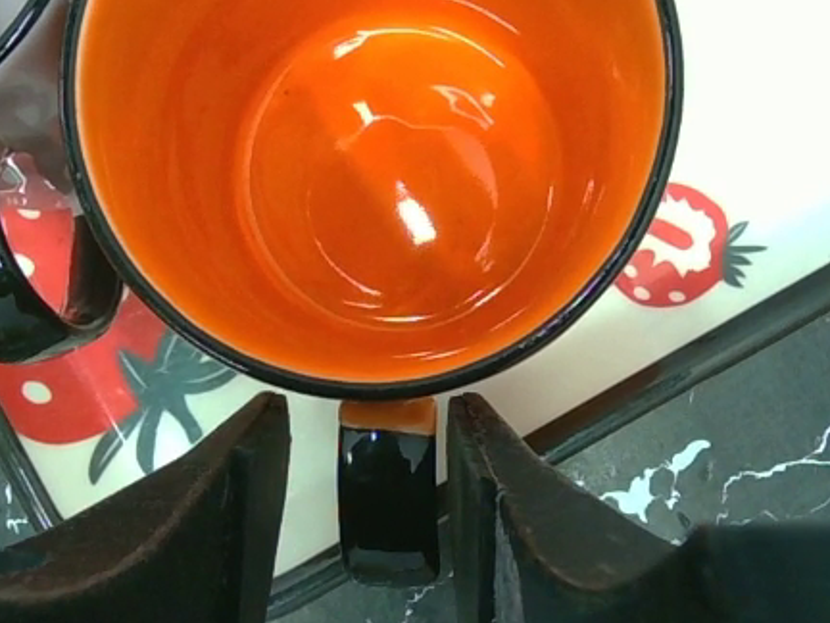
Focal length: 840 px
how far in front of the tool tip is the orange-red cup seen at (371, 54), along the approach

0.052 m.

is it lined up with the orange-red cup within 0.02 m or not
True or false?

False.

